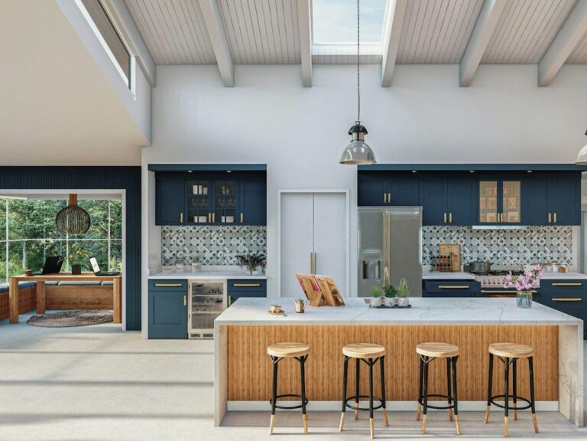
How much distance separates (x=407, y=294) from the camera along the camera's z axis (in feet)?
15.2

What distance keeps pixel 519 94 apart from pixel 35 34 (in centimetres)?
623

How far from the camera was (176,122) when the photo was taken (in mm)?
7705

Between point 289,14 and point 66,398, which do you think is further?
point 289,14

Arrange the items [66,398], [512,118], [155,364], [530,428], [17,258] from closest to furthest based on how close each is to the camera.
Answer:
[530,428] → [66,398] → [155,364] → [512,118] → [17,258]

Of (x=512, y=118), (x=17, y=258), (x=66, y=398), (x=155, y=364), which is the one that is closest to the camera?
(x=66, y=398)

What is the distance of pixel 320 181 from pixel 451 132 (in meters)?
2.06

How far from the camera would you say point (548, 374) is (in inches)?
175

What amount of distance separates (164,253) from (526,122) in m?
5.85

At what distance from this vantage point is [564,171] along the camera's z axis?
23.1ft

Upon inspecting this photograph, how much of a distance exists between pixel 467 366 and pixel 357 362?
1052mm

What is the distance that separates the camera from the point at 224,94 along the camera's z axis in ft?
25.1

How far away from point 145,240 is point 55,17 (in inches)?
140

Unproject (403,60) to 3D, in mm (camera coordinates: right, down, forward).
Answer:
(1624, -2338, 7411)

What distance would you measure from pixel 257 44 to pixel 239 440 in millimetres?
5291

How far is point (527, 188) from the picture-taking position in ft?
23.2

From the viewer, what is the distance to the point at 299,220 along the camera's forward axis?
750 centimetres

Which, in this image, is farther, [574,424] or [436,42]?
[436,42]

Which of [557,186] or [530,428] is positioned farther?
[557,186]

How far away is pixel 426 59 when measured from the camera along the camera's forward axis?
736 cm

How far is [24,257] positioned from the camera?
36.9ft

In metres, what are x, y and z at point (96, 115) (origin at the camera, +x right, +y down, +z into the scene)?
(-2.46, -1.32, 6.57)

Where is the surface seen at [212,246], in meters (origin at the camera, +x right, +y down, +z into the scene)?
(-1.27, 0.41, 8.13)
